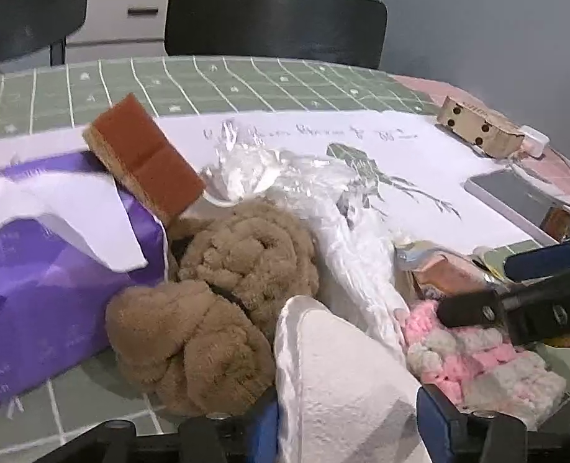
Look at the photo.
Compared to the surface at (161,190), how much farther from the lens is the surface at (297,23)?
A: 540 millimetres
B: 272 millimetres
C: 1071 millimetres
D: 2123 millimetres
A
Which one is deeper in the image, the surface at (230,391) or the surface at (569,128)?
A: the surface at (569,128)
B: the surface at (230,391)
A
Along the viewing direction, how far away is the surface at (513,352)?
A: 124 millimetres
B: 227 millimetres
B
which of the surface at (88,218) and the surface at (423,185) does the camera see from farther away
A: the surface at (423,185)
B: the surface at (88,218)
A
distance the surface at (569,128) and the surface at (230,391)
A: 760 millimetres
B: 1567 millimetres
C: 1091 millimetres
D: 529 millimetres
A
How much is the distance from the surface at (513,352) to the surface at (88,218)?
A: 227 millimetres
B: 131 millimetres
A
